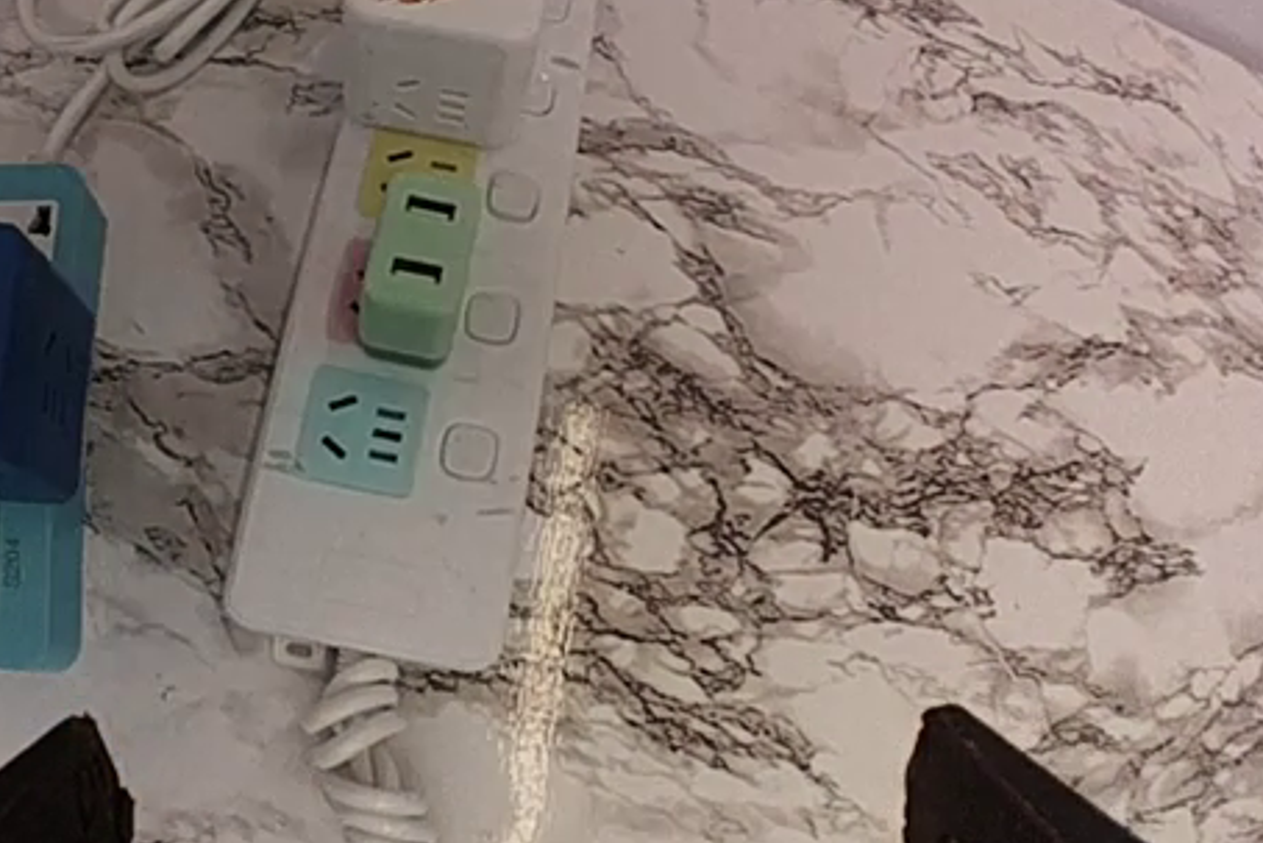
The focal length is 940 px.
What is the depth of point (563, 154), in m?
0.311
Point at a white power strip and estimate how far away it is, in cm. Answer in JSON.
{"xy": [390, 563], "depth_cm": 25.0}
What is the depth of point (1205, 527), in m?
0.325
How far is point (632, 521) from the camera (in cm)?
29.6
